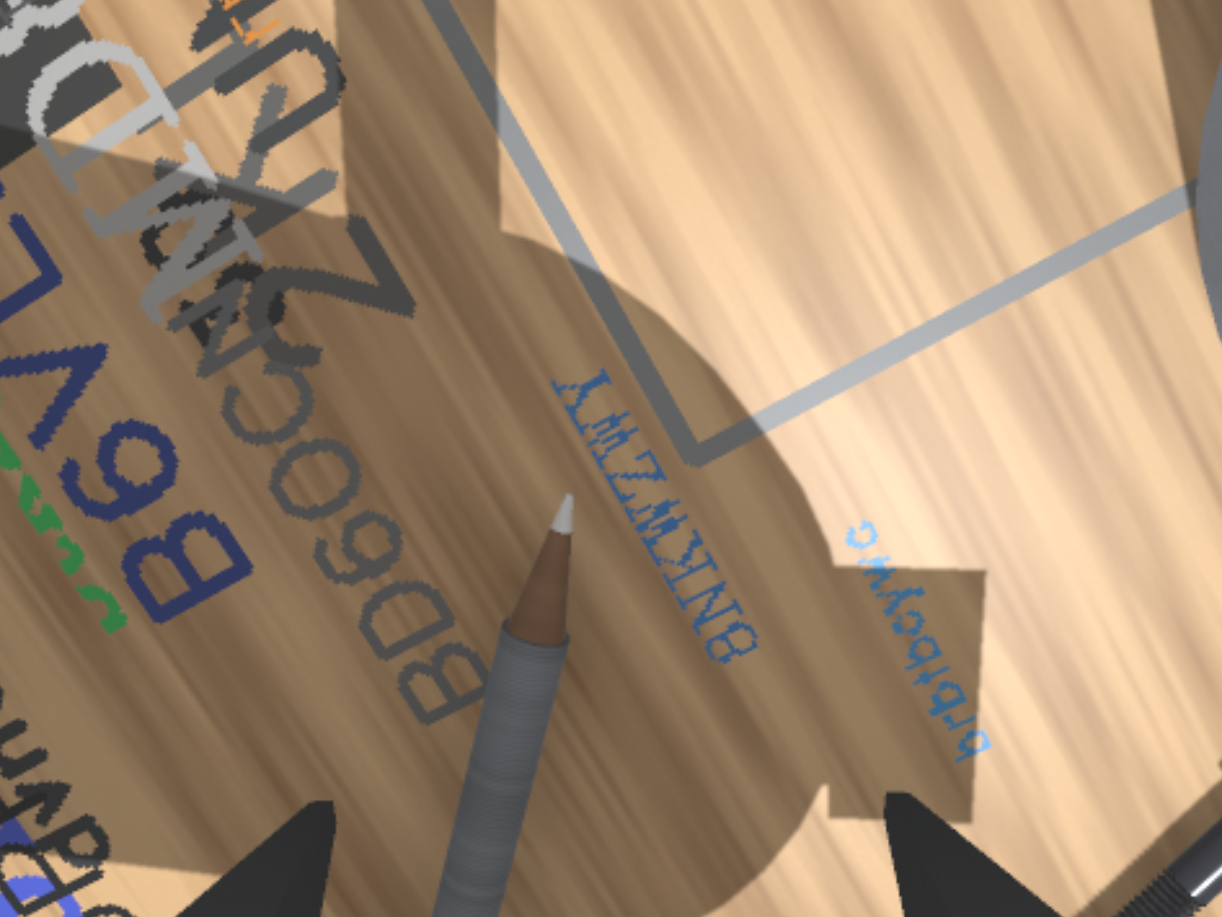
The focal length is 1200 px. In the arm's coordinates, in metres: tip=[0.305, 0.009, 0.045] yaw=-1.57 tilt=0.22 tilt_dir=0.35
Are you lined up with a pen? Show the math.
Pen: at (486, 830)
Spot straight below the gripper: (618, 737)
Error right in the image ≈ -0.016 m
Error up in the image ≈ -0.009 m
Image right, in the arm's axes = (cos(yaw), sin(yaw)) = (cos(-1.57), sin(-1.57)) = (0.001, -1.000)
Image up, in the arm's axes = (-sin(yaw), cos(yaw)) = (1.000, 0.001)
Move = error right · image right + error up · image up = -0.016 · (0.001, -1.000) + (-0.009) · (1.000, 0.001) = (-0.009, 0.016) m
Goal = tip + move = (0.305, 0.009) + (-0.009, 0.016) = (0.296, 0.025) m
Length of the move = √((-0.009)² + 0.016²) = 0.018 m
Lined up (within 0.02 m)? 0.018 < 0.02, so yes
